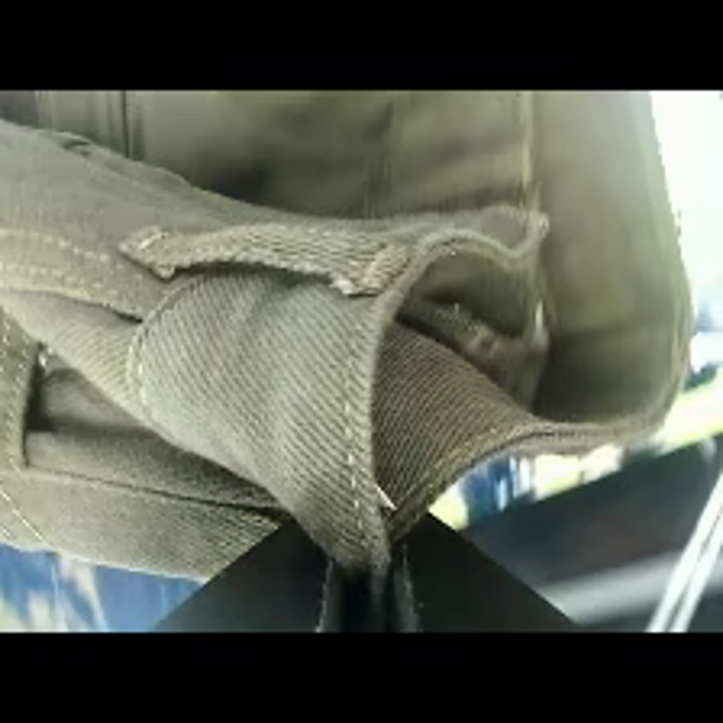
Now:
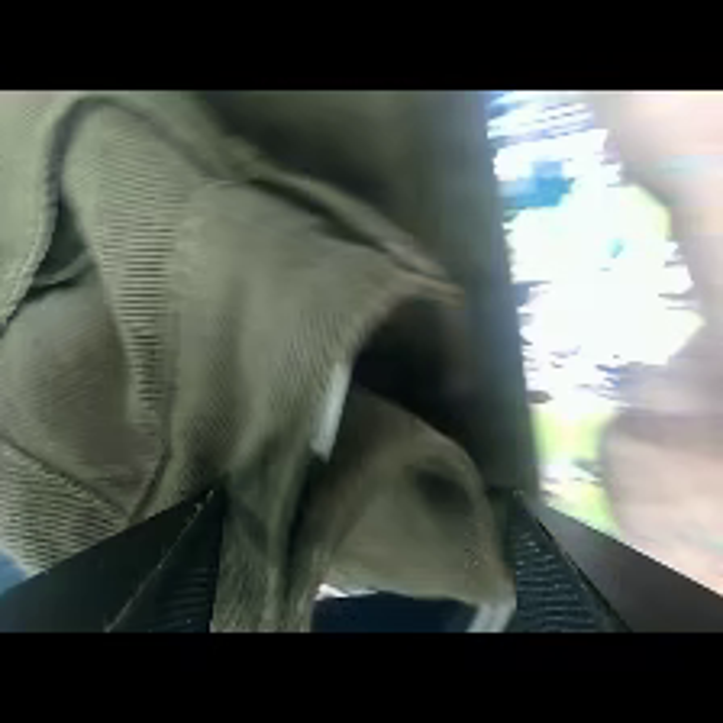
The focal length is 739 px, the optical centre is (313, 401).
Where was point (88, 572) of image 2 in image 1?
on the gripper
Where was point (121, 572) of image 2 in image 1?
on the gripper
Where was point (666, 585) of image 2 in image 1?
on the gripper
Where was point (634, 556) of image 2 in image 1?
on the gripper
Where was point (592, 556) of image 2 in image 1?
on the gripper
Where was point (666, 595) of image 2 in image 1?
on the gripper
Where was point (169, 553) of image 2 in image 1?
on the gripper
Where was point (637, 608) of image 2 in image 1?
on the gripper
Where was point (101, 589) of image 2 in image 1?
on the gripper
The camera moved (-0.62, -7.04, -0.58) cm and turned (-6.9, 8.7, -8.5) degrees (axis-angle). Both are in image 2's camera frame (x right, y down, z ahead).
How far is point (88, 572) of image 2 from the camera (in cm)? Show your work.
Same point in image 1: it moves with the camera, so can't triangulate
Depth by eye ~ 11.5 cm
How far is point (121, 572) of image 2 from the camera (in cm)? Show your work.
Same point in image 1: it moves with the camera, so can't triangulate
Depth by eye ~ 11.6 cm
